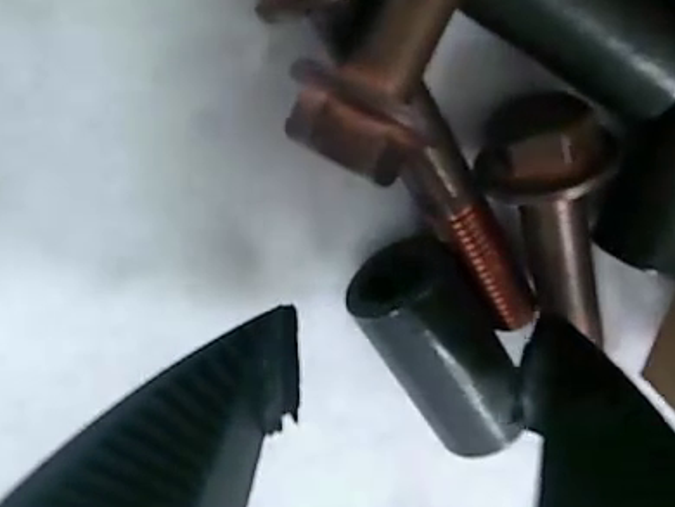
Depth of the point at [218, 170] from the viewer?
11.7 cm or so.
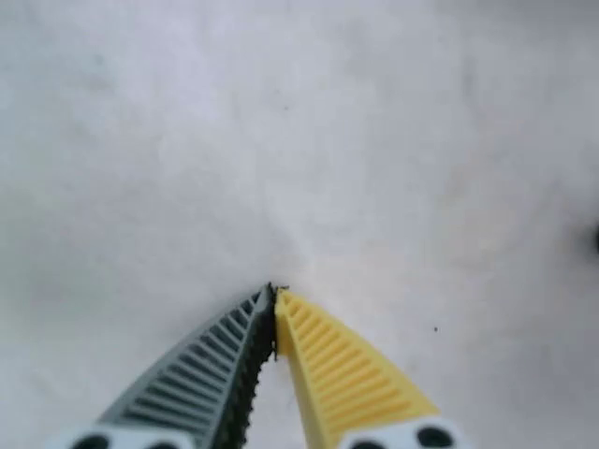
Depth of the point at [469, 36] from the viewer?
10.4 cm or so.
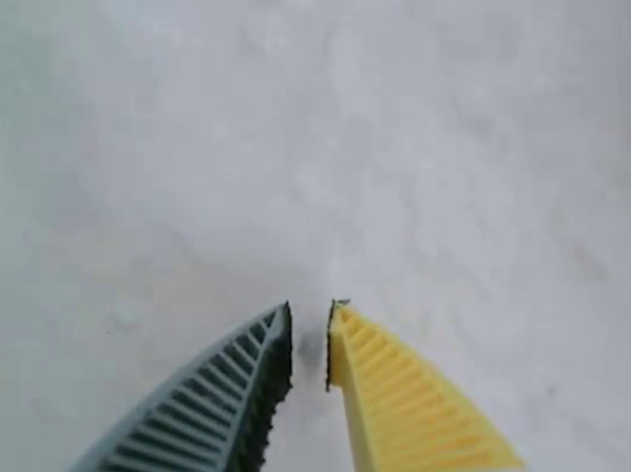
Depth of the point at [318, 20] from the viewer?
12.8 cm or so.
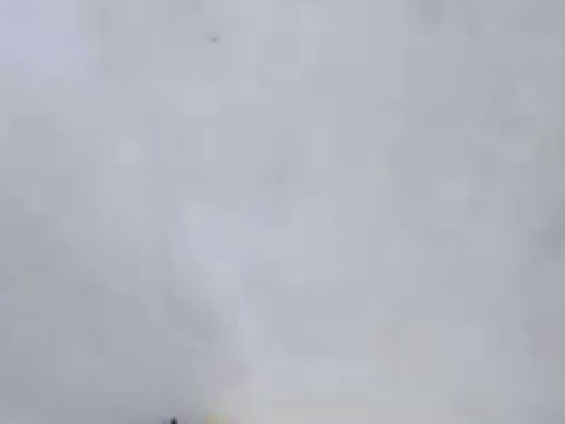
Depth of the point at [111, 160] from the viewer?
11.5 cm or so.
